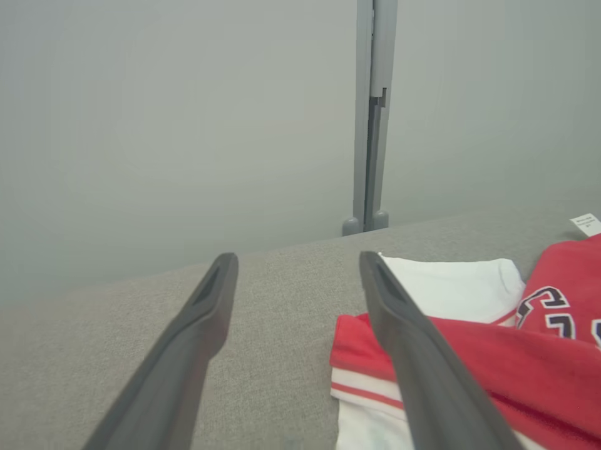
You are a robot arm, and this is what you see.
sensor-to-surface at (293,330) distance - 24.2 centimeters
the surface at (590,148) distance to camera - 73.4 centimeters
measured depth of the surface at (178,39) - 43.8 centimeters
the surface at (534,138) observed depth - 68.8 centimeters
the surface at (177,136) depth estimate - 50.2 centimeters
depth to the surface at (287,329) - 24.6 centimeters
